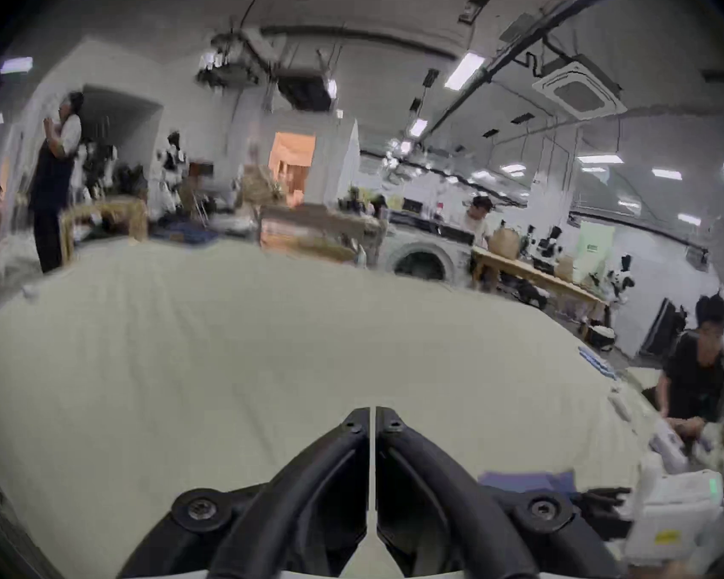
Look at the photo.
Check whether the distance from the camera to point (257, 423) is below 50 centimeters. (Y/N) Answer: Y
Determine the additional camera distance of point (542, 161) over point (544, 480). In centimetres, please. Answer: approx. 475.5 centimeters
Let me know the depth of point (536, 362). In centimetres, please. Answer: approx. 52.6 centimeters
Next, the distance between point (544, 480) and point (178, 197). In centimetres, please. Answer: approx. 421.8 centimeters
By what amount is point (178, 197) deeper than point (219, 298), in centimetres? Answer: approx. 228.8 centimeters
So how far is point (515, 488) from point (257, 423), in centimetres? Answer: approx. 32.5 centimeters
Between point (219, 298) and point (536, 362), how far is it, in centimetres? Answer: approx. 80.4 centimeters
